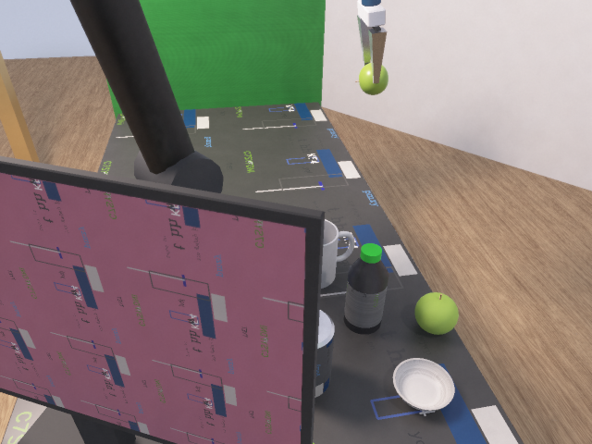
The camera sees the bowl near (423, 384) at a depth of 64.3 centimeters.
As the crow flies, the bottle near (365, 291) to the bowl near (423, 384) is 14.9 centimeters.
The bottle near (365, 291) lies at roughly 66.9 centimeters from the camera.
